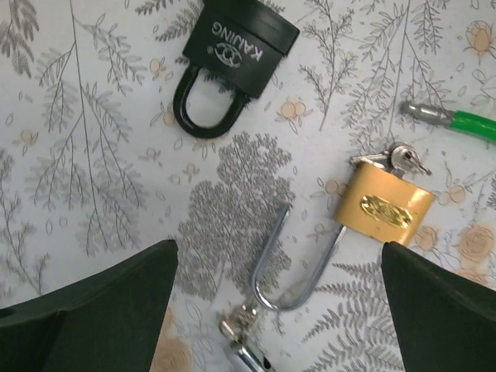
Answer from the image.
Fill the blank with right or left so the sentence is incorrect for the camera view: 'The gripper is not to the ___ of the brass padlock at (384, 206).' Left.
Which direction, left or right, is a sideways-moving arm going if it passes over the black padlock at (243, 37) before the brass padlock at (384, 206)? Right.
